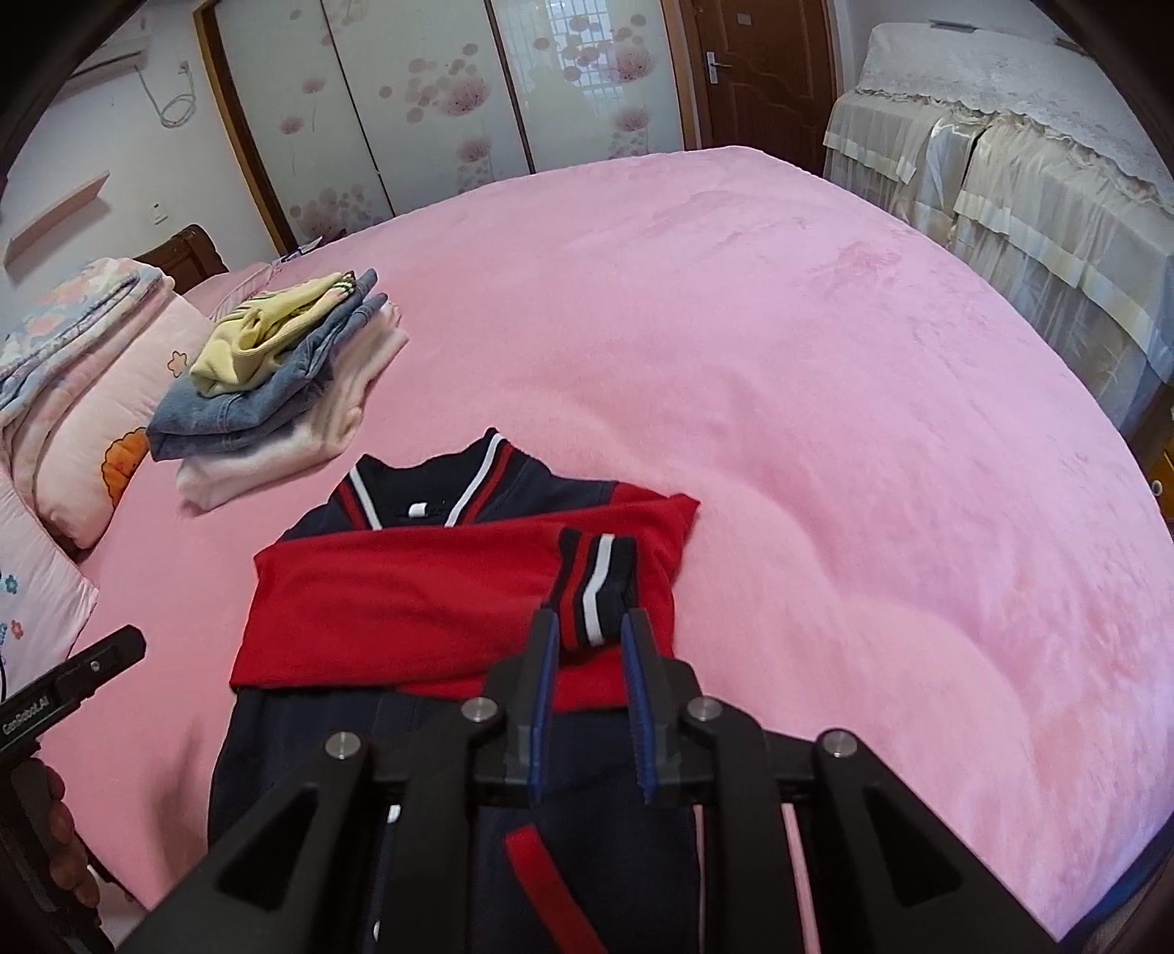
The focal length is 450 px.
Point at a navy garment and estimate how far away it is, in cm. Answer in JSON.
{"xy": [625, 859], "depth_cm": 14.7}
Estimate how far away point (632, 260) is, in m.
0.514
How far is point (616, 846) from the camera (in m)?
0.152
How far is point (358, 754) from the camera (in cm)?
6.1
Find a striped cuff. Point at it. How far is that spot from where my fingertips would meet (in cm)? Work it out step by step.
Where the fingertips would meet: at (592, 629), depth: about 12.9 cm
Striped cuff: at (593, 594), depth: about 21.8 cm
Forward = object depth - fingertip depth = 21.8 - 12.9 = 8.9 cm
Right of the fingertips: about 0.1 cm
Down from the fingertips: about 0.7 cm
Distance = sqrt(forward^2 + right^2 + down^2) = sqrt(8.9^2 + 0.1^2 + 0.7^2) = 8.9 cm
